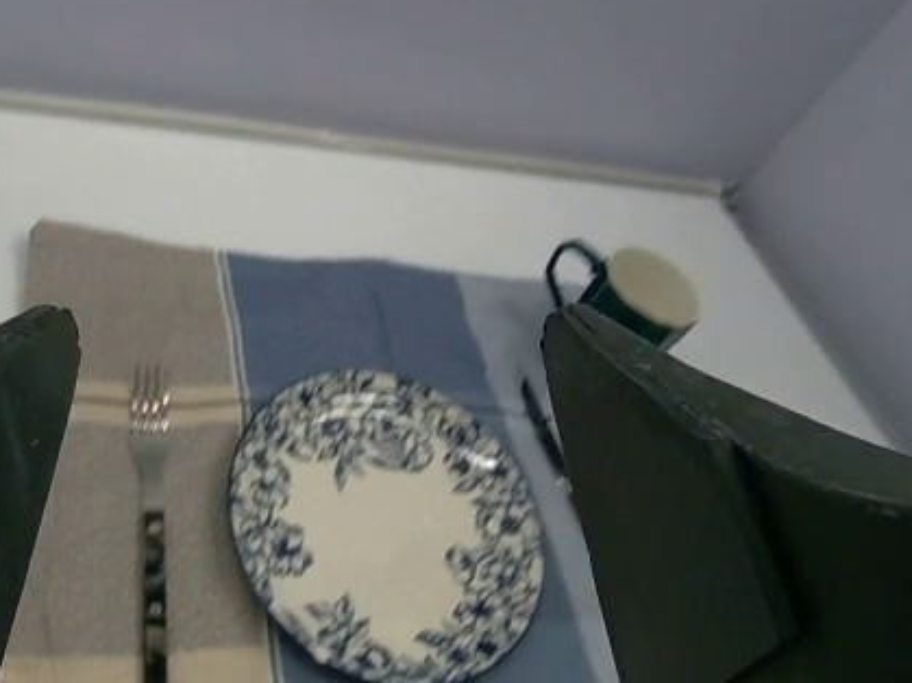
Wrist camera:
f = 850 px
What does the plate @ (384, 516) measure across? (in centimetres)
~21.3 centimetres

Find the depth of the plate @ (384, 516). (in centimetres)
~55.9 centimetres

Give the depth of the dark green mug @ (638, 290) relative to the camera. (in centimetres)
~65.7 centimetres

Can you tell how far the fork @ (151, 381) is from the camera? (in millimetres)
~574 millimetres

